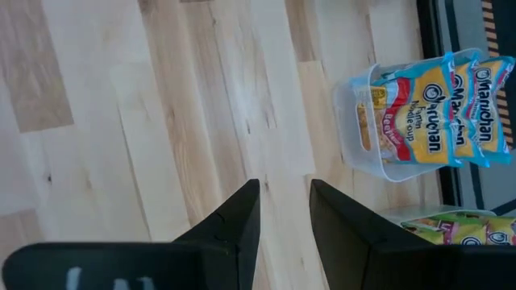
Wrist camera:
For the TCP to aim directly at the packet at pixel (x=493, y=71), the required in-plane correction is 28 centimetres right and 3 centimetres up.
For the fingertips to be even with the packet at pixel (x=493, y=71), the arm must advance 25 centimetres.
